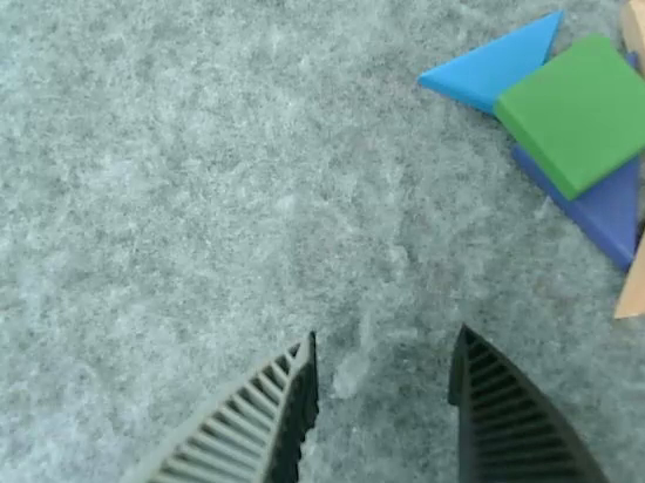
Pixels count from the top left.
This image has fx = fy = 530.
(1) Someone meant to say 'the left one' of the green square and the light blue triangle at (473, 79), as the camera sees them, but said 'the right one' by mistake. Which did they intend, the green square or the light blue triangle?
Solution: the light blue triangle
(2) From the camera's view, can you rule out the green square being to the right of the light blue triangle?
Solution: no
